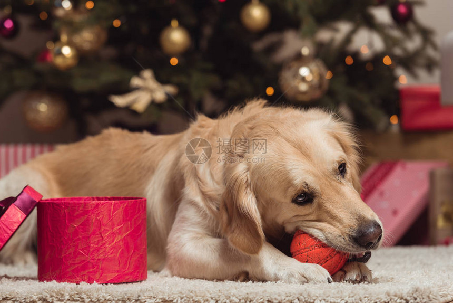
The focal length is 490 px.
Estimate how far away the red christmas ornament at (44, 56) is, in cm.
318.0
